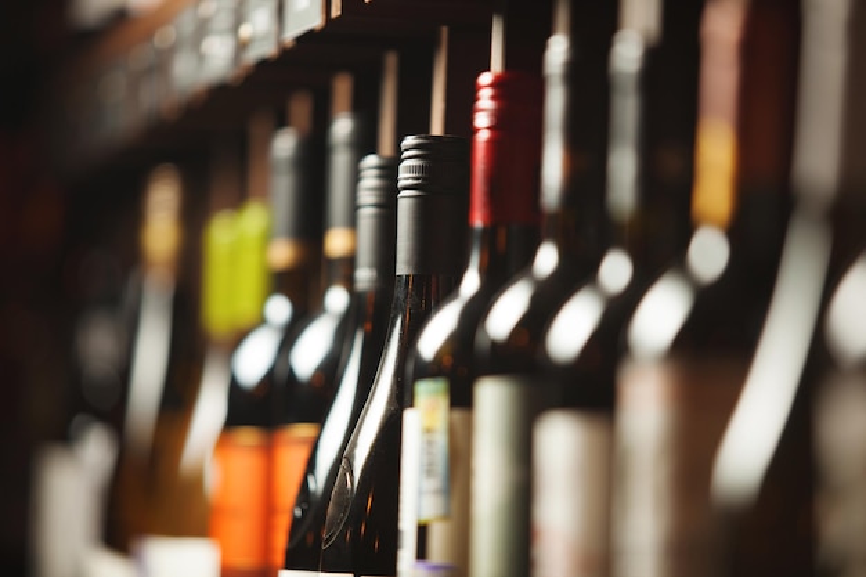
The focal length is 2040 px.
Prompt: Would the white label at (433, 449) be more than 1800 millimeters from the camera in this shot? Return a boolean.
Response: false

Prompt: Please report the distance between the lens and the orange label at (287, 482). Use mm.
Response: around 922 millimeters

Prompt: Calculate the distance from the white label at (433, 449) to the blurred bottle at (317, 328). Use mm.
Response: around 197 millimeters

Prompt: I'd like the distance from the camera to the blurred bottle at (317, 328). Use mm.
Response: around 932 millimeters

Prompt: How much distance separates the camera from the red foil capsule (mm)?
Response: around 747 millimeters

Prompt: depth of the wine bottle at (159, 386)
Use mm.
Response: around 1400 millimeters

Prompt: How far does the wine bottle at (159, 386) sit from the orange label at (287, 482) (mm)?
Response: around 494 millimeters

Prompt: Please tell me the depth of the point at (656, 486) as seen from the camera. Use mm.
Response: around 677 millimeters

